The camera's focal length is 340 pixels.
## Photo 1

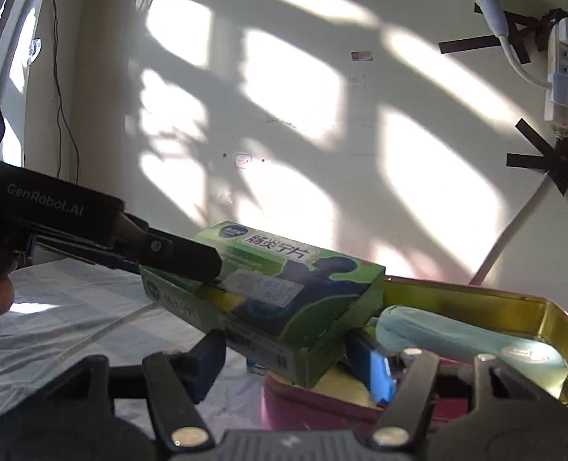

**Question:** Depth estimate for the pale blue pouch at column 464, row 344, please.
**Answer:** Roughly 28.2 centimetres.

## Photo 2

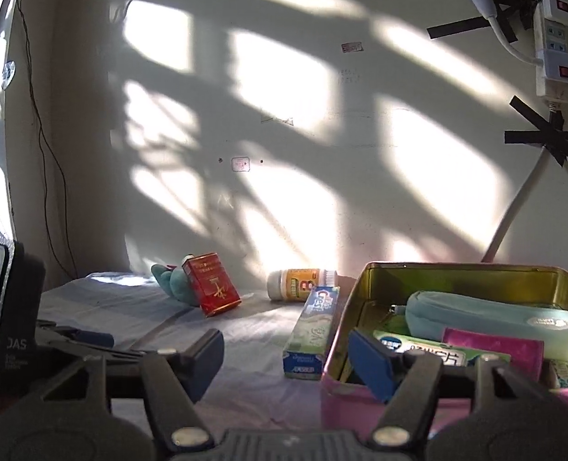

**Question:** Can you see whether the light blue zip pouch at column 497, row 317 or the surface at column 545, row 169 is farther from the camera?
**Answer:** The surface at column 545, row 169.

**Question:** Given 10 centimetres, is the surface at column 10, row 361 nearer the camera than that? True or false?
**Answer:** False.

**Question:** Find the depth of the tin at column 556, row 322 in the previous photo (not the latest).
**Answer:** Roughly 33.5 centimetres.

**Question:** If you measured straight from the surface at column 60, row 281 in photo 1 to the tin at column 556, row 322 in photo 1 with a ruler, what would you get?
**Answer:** Roughly 81.3 centimetres.

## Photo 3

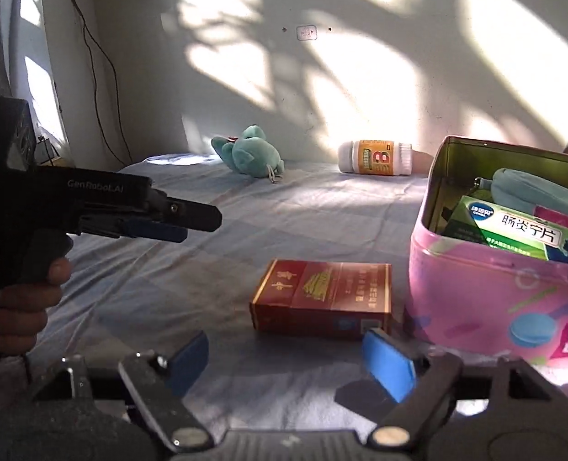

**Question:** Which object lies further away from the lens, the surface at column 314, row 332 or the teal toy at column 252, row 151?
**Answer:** The teal toy at column 252, row 151.

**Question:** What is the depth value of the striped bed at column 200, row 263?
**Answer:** Roughly 30.7 centimetres.

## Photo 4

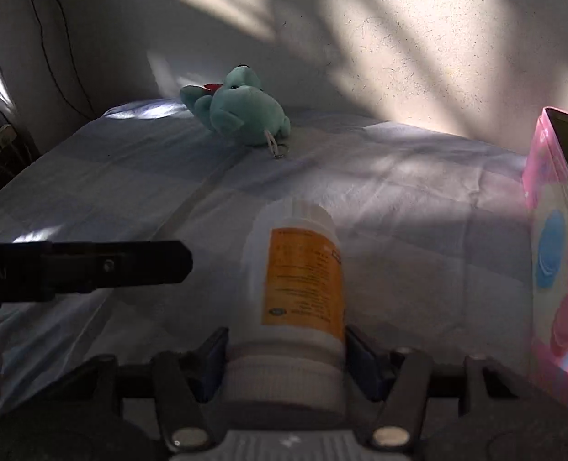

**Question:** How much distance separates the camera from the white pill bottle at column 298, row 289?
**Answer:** Roughly 11.5 centimetres.

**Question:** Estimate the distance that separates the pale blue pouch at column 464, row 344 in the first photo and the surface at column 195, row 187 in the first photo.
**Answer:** Roughly 52.5 centimetres.

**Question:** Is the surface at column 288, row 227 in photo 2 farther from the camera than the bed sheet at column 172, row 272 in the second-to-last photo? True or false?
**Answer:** True.

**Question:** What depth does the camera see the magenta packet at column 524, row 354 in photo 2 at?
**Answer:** Roughly 22.2 centimetres.

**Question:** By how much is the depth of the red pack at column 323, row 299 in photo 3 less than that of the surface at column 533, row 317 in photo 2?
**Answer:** 10.1 centimetres.

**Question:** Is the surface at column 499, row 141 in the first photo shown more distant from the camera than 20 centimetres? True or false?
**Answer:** True.

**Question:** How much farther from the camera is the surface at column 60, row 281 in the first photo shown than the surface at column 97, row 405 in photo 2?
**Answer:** 47.8 centimetres.

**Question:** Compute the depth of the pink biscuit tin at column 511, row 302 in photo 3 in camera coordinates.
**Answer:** Roughly 14.7 centimetres.

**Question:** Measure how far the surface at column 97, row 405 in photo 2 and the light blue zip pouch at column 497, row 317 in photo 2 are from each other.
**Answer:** Roughly 34.7 centimetres.

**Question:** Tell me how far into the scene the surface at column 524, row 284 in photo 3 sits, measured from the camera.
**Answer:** Roughly 14.0 centimetres.

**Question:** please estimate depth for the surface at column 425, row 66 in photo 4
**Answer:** Roughly 29.3 centimetres.

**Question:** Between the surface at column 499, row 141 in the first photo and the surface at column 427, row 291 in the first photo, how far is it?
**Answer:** Roughly 24.2 centimetres.

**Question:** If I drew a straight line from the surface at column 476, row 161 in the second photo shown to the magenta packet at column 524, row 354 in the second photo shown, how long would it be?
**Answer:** Roughly 30.1 centimetres.

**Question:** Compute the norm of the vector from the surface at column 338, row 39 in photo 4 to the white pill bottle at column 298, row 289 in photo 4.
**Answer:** Roughly 31.0 centimetres.

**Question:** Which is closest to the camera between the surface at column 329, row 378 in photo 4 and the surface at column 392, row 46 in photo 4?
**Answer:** The surface at column 329, row 378 in photo 4.

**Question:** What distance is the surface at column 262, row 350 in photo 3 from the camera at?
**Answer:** Roughly 20.4 centimetres.

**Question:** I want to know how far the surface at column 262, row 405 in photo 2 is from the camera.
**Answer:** Roughly 27.4 centimetres.

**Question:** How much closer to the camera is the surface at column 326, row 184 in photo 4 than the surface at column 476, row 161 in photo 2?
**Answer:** 19.2 centimetres.

